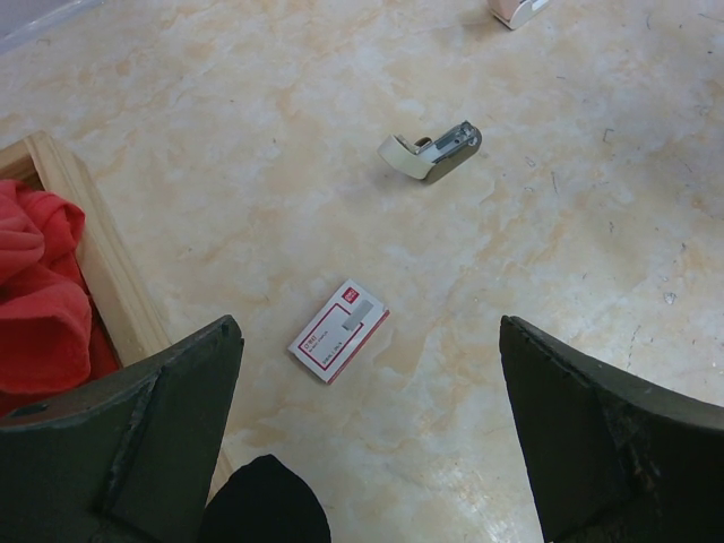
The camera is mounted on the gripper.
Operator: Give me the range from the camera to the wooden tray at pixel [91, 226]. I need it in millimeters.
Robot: ~312 millimeters
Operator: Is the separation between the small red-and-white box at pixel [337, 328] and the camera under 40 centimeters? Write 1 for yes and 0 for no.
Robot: 1
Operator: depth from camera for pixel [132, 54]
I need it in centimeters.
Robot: ~41.9 centimeters
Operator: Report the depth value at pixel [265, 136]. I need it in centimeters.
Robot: ~38.3 centimeters
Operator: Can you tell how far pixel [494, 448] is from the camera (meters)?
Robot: ~0.297 meters
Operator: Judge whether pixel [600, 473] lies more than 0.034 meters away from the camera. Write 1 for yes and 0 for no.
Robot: 1
